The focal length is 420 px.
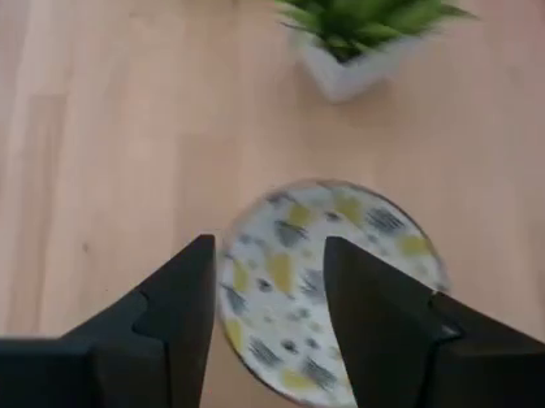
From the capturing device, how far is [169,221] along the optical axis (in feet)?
1.01

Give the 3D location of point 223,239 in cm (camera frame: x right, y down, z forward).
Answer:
(-3.6, 2.5, 30.1)

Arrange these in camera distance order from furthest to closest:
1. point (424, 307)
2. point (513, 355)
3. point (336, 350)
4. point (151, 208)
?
1. point (151, 208)
2. point (336, 350)
3. point (424, 307)
4. point (513, 355)

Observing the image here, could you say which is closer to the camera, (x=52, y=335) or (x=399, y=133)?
(x=52, y=335)

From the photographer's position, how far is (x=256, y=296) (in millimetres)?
266

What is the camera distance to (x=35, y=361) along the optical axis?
3.4cm

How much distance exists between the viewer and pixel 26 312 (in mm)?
291

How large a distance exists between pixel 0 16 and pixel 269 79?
256 millimetres

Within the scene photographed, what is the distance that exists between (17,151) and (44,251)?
88 mm

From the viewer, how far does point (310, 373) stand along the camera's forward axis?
0.24m

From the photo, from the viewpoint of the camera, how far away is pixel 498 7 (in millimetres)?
371

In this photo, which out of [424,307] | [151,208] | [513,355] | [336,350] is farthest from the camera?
[151,208]

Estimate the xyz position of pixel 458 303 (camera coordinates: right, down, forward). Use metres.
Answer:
(0.030, 0.016, 0.073)

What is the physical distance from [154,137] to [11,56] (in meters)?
0.16

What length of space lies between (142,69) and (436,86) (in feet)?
0.78

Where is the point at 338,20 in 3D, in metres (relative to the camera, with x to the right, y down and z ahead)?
(0.036, -0.102, 0.237)

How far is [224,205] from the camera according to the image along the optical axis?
0.31 meters

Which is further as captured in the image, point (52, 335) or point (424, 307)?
point (52, 335)

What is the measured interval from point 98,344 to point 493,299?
1.040 ft

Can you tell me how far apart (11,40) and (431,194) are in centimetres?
37.3

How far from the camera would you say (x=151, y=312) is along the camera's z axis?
0.07 metres

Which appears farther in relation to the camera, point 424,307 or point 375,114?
point 375,114

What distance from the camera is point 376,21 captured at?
0.774 ft
